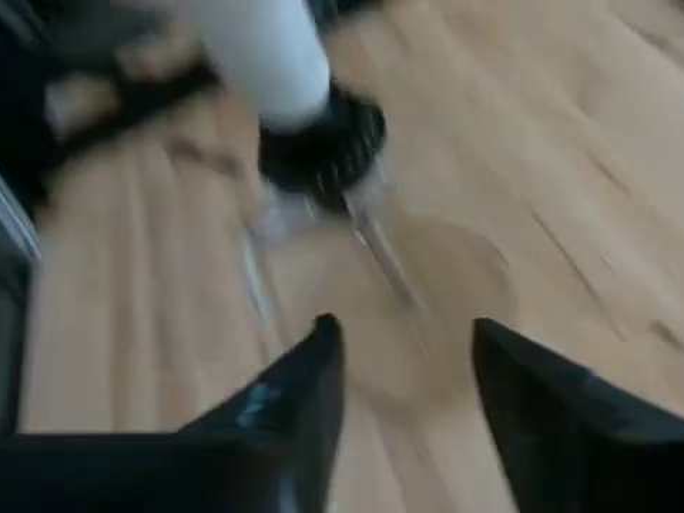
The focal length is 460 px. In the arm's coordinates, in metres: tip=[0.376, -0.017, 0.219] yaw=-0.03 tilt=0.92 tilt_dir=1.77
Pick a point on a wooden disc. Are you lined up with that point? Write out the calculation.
Wooden disc: pixel (409, 344)
Spot straight below the gripper: (486, 454)
Error right in the image ≈ -0.046 m
Error up in the image ≈ 0.079 m
Image right, in the arm's axes = (cos(yaw), sin(yaw)) = (cos(-0.03), sin(-0.03)) = (1.000, -0.030)
Image up, in the arm's axes = (-sin(yaw), cos(yaw)) = (0.030, 1.000)
Move = error right × image right + error up × image up = -0.046 × (1.000, -0.030) + 0.079 × (0.030, 1.000) = (-0.044, 0.080) m
Goal = tip + move = (0.376, -0.017) + (-0.044, 0.080) = (0.332, 0.063) m
Length of the move = √((-0.044)² + 0.080²) = 0.091 m
Lined up (within 0.02 m)? 0.091 ≥ 0.02, so no
